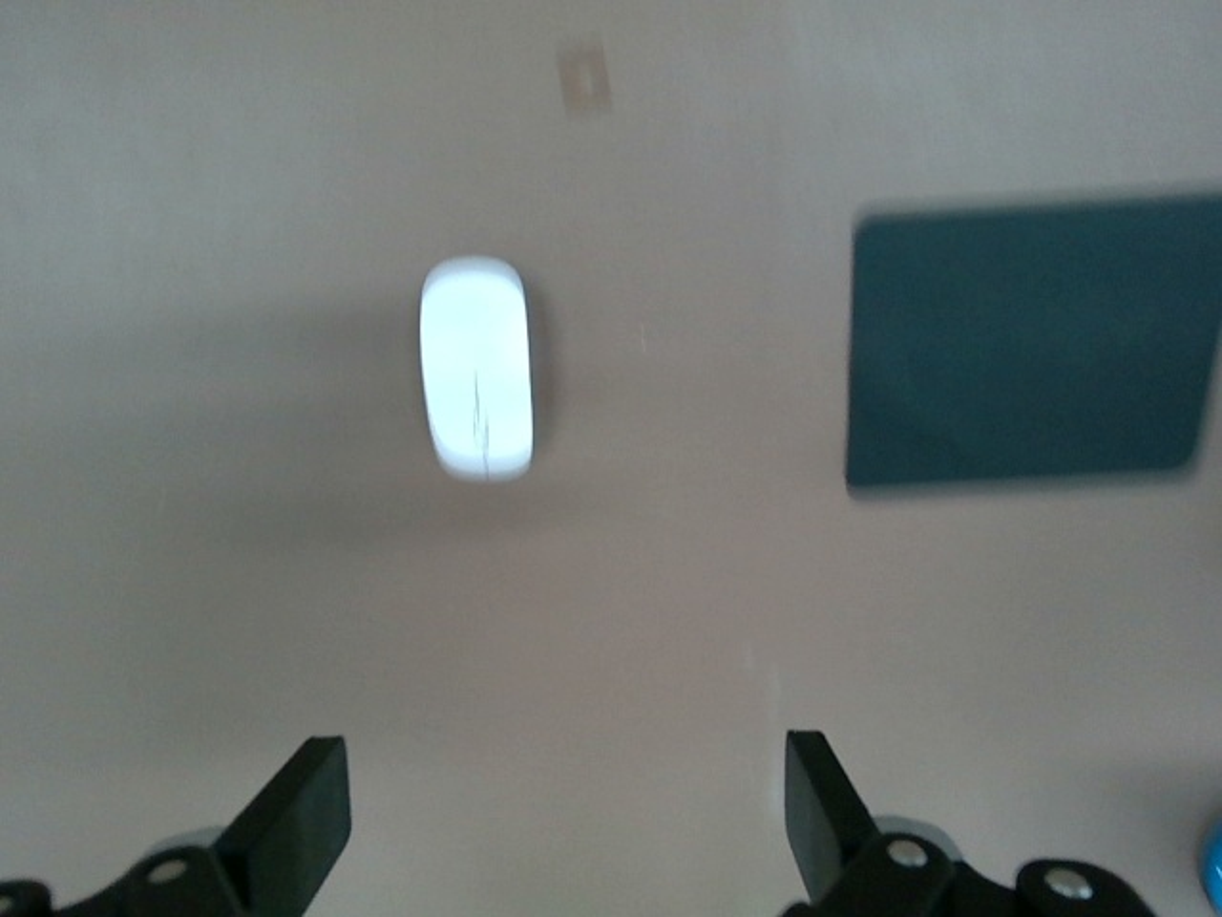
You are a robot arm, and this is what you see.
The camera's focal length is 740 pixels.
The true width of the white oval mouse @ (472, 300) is 5.9 cm.
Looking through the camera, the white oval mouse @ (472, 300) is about 39.0 cm away.
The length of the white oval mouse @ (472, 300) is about 12.3 cm.
